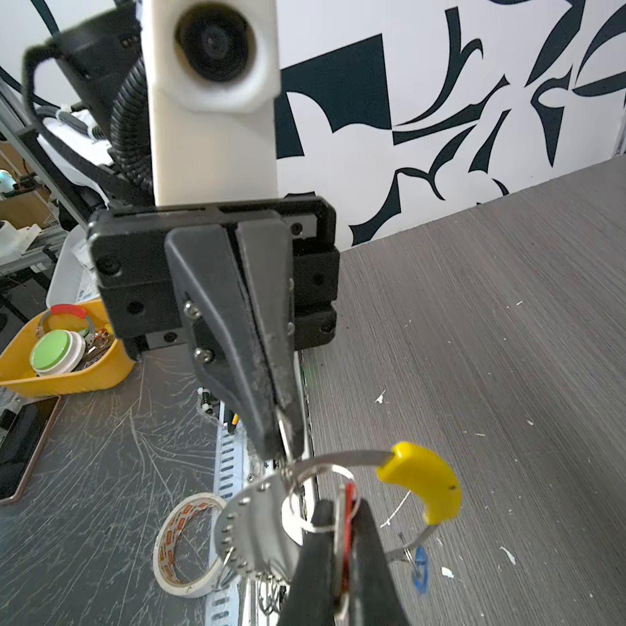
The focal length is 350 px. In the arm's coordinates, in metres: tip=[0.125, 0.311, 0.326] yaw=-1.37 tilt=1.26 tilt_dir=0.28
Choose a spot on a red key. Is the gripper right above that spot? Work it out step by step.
Red key: pixel (348, 530)
Spot straight below the gripper: (335, 517)
Gap right in the picture ≈ 0.007 m
Gap up in the picture ≈ -0.007 m
Picture right, in the arm's axes = (cos(yaw), sin(yaw)) = (cos(-1.37), sin(-1.37)) = (0.199, -0.980)
Picture up, in the arm's axes = (-sin(yaw), cos(yaw)) = (0.980, 0.199)
Move = gap right · picture right + gap up · picture up = 0.007 · (0.199, -0.980) + (-0.007) · (0.980, 0.199) = (-0.005, -0.008) m
Goal = tip + move = (0.125, 0.311) + (-0.005, -0.008) = (0.120, 0.303) m
Distance to move = √((-0.005)² + (-0.008)²) = 0.009 m
Lined up (within 0.02 m)? 0.009 < 0.02, so yes
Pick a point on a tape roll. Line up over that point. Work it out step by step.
Tape roll: pixel (181, 546)
Spot straight below the gripper: (335, 517)
Gap right in the picture ≈ -0.259 m
Gap up in the picture ≈ 0.082 m (measured in the arm's xy plane; from this camera angle, the point appears below the landing spot)
Picture right, in the arm's axes = (cos(yaw), sin(yaw)) = (cos(-1.37), sin(-1.37)) = (0.199, -0.980)
Picture up, in the arm's axes = (-sin(yaw), cos(yaw)) = (0.980, 0.199)
Move = gap right · picture right + gap up · picture up = -0.259 · (0.199, -0.980) + 0.082 · (0.980, 0.199) = (0.029, 0.270) m
Goal = tip + move = (0.125, 0.311) + (0.029, 0.270) = (0.154, 0.581) m
Distance to move = √(0.029² + 0.270²) = 0.272 m
Lined up to begin with (within 0.02 m)? 0.272 ≥ 0.02, so no
